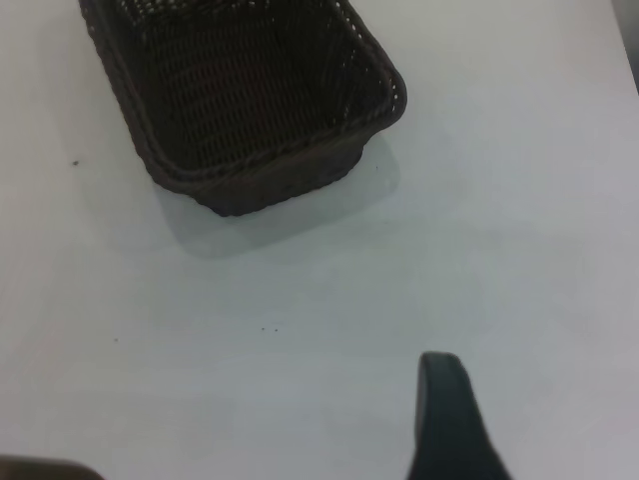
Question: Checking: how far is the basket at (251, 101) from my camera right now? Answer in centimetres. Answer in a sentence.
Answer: The distance from the camera to the basket at (251, 101) is 55.7 centimetres.

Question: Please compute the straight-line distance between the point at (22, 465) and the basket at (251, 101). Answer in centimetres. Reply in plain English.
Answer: Straight-line distance, the point at (22, 465) to the basket at (251, 101): 34.4 centimetres.

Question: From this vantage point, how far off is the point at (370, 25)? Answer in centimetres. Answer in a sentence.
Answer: Seen from the camera, the point at (370, 25) lies at a depth of 62.5 centimetres.

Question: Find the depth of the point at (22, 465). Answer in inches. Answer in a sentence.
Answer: The point at (22, 465) appears at a camera distance of 15.9 inches.

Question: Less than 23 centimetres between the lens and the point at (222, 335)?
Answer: no

